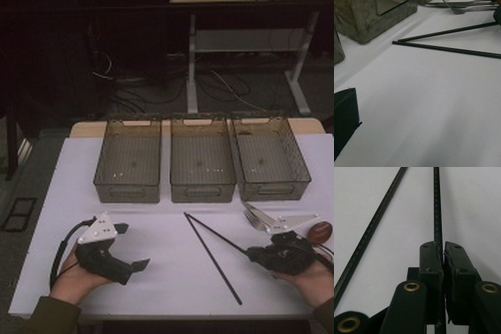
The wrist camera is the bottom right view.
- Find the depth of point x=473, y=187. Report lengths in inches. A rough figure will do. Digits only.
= 6
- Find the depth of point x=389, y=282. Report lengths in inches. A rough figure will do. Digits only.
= 5
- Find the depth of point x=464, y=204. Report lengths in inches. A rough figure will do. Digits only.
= 6
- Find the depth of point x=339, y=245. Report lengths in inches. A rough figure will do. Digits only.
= 6
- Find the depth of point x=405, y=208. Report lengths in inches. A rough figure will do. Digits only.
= 6
